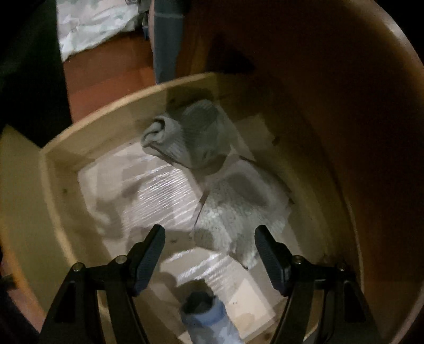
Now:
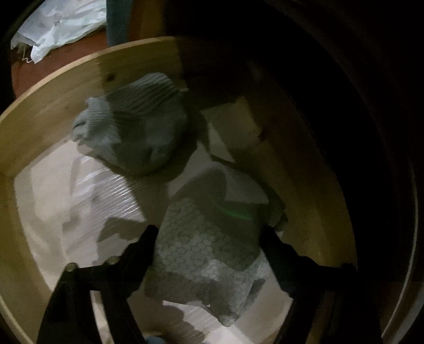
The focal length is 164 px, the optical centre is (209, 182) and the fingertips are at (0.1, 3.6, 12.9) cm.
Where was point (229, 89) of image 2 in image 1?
[251, 105]
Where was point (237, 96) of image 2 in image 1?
[256, 112]
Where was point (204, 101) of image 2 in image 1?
[233, 116]
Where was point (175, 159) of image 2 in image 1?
[218, 158]
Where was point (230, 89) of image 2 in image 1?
[251, 105]
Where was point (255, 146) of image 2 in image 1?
[270, 149]
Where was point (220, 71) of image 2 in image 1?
[244, 92]
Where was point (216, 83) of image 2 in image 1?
[241, 101]
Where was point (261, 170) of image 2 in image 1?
[273, 166]
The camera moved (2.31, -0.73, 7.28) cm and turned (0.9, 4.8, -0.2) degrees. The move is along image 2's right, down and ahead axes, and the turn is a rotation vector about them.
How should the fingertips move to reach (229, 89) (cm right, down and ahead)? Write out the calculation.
In image 1: (251, 105)
Lens distortion: too large to triangulate
Depth by eye ≈ 17.7 cm
Right of the camera ≈ 2.5 cm
Down from the camera ≈ -11.5 cm
From the fingertips = (right, down, depth) - fingertips = (2.5, -11.5, 17.7) - (0.1, 3.6, 12.9) = (2.4, -15.1, 4.8) cm
Would the fingertips close on that exact spot? no
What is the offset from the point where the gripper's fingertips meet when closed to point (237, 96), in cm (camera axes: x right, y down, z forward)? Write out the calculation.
In image 1: (256, 112)
Lens distortion: significant, but it mostly cancels in the depth
Without the rotation = (256, 112) rotated by (-0.9, -4.8, 0.2) degrees = (241, 117)
Shift in y = 117 - 96 = 21 px
Pixels from centre = 117 - 182 = -65 px
Depth = (focal length · move down - pixels from centre · move ahead) / shift = (164 · (-0.73) - (-65) · 7.28) / 21 = (-119.72 - (-473.2)) / 21 = 353.48 / 21 = 16.8 cm
Right of the camera ≈ 3.3 cm
Down from the camera ≈ -9.9 cm
From the fingertips = (right, down, depth) - fingertips = (3.3, -9.9, 16.8) - (0.1, 3.6, 12.9) = (3.2, -13.5, 3.9) cm
Would the fingertips close on that exact spot? no
